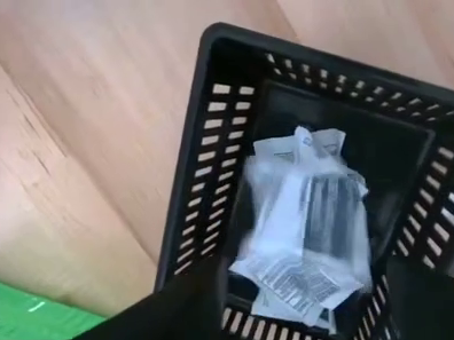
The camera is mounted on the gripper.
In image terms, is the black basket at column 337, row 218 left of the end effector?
No.

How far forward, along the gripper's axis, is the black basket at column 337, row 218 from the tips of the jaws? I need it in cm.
That'd be 6.4 cm.

